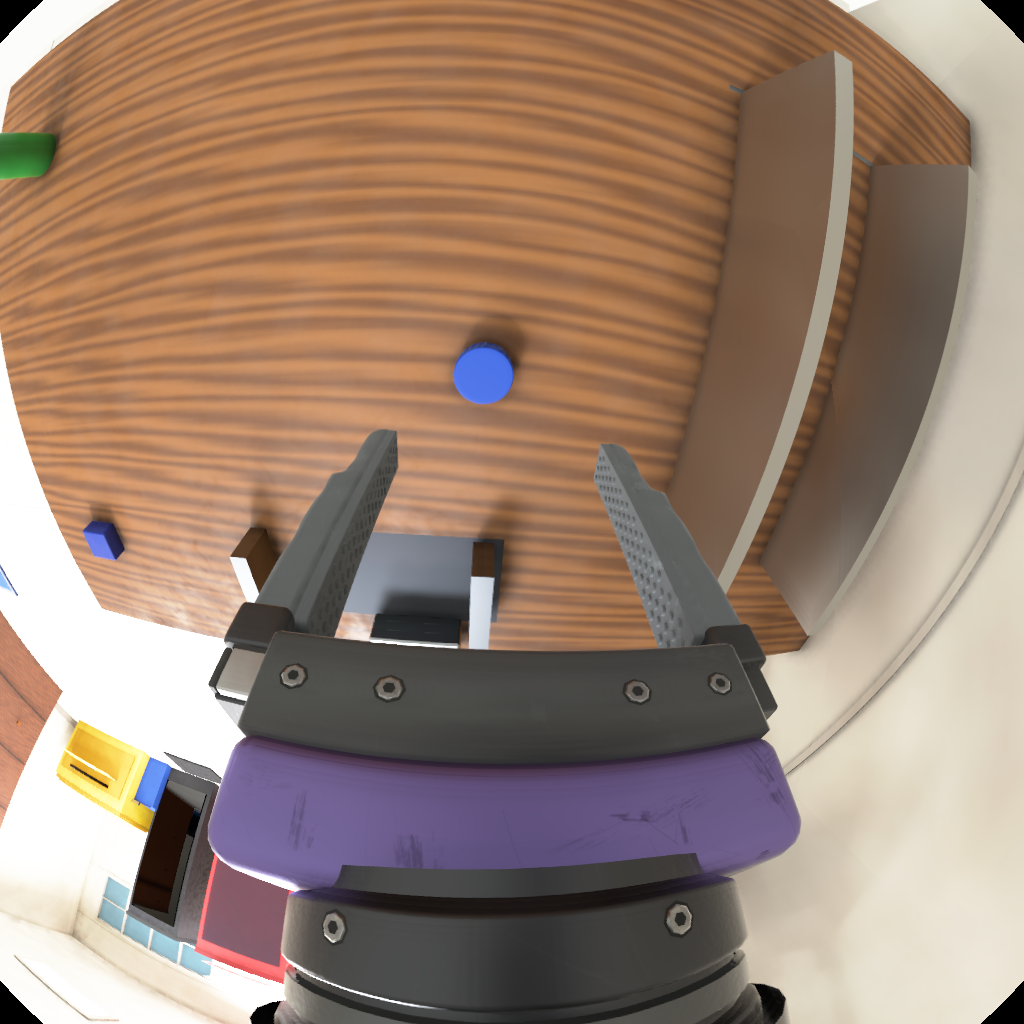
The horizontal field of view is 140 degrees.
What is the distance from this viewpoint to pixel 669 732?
52 millimetres

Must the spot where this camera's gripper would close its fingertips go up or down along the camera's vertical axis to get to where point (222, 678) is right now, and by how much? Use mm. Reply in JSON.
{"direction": "down", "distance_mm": 53}

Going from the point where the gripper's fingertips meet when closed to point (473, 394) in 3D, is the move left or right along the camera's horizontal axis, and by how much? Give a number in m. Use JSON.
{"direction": "left", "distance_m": 0.023}

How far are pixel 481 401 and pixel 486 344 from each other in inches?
1.70

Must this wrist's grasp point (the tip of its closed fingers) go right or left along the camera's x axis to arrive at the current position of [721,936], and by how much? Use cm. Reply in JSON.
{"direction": "right", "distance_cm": 2.6}

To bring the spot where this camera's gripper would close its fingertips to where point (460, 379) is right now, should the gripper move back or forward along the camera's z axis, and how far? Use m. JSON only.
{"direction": "forward", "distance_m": 0.129}

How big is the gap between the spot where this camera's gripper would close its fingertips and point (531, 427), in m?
0.181

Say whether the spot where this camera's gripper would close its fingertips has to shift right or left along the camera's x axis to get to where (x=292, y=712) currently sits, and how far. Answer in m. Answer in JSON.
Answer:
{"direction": "left", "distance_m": 0.025}

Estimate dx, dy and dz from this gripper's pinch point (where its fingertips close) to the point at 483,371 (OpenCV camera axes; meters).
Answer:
(-0.015, -0.079, 0.126)

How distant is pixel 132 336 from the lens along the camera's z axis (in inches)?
10.15

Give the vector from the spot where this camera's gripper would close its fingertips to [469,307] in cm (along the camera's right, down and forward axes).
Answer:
(-2.6, -12.8, 11.7)

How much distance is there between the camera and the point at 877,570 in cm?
41.6

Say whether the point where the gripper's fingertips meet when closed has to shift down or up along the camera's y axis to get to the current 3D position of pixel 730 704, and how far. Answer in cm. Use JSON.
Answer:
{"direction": "down", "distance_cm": 5.4}

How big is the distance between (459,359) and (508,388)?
42mm

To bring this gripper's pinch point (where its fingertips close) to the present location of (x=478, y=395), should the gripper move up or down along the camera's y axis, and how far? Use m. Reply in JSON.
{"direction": "up", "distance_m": 0.064}

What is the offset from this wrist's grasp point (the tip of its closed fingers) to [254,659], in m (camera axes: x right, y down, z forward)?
(-0.042, 0.050, -0.103)

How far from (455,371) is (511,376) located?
0.135 feet

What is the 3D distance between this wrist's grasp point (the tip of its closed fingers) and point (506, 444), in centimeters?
18.4

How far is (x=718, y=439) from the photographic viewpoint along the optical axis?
0.948 ft

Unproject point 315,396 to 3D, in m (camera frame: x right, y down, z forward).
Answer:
(-0.164, -0.096, 0.314)
